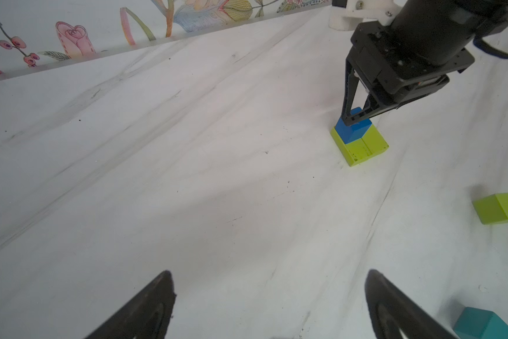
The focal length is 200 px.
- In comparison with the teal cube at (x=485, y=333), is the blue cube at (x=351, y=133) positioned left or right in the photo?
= left
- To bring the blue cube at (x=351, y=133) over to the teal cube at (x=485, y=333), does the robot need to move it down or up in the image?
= down
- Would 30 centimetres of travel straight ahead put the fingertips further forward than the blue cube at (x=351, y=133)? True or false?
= True
